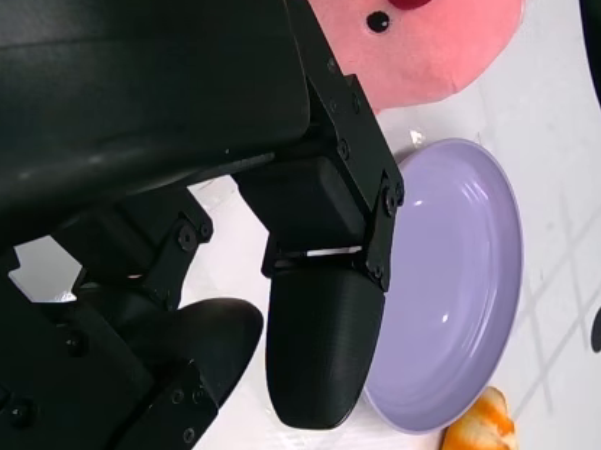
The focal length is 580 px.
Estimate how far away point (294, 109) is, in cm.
9.0
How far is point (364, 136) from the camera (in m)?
0.13
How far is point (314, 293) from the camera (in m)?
0.13
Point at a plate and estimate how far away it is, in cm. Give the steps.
Position in the image: (458, 248)
Edges: (428, 432), (473, 143)
Size in the image = √((473 - 428)² + (432 - 143)²) = 292 px
Actual size ≈ 20.6 cm
Depth = focal length × actual size / size in the image = 580 × 20.6 / 292 = 40.9 cm
